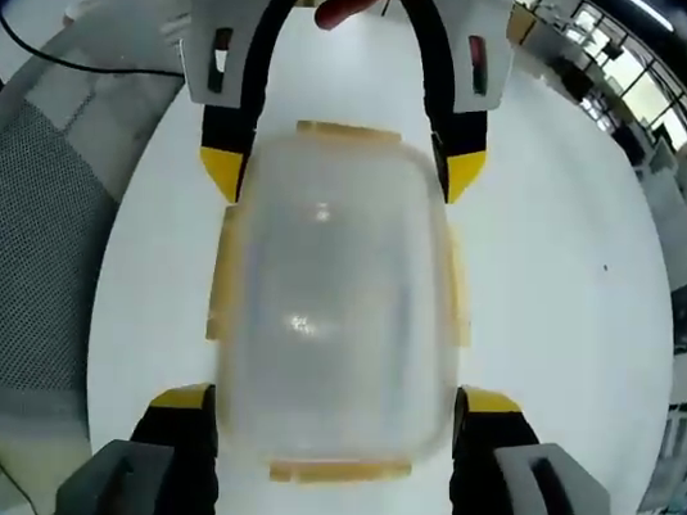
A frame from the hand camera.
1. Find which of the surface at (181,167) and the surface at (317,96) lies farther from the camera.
surface at (317,96)
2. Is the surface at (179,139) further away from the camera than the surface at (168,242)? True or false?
True.
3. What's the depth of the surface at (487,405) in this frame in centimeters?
8
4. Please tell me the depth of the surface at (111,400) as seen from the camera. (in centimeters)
13
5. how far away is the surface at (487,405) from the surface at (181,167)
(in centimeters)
27
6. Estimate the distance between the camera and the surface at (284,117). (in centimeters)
24
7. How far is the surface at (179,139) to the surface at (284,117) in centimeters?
11
